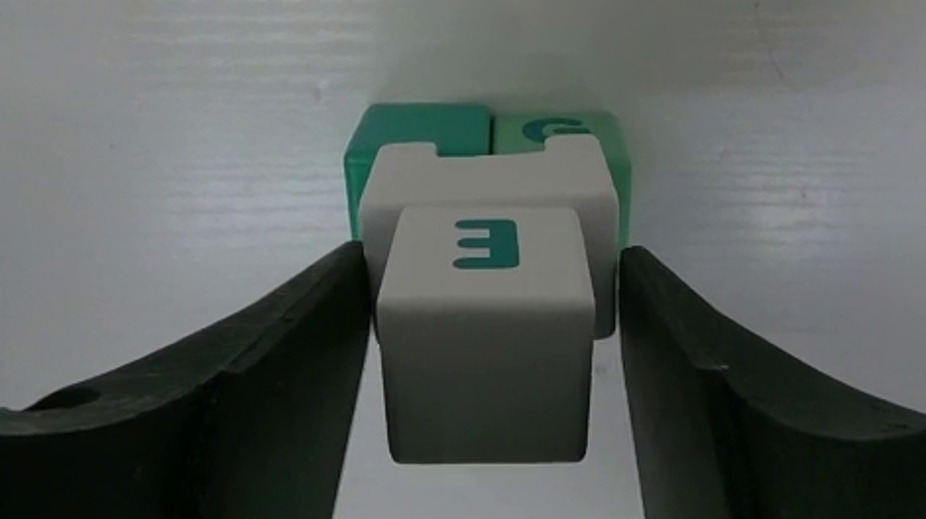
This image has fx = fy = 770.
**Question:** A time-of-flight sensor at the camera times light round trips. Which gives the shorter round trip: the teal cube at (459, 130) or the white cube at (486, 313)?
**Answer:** the white cube

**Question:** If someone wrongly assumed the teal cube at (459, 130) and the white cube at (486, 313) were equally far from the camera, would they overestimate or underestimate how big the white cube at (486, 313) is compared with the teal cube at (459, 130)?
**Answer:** overestimate

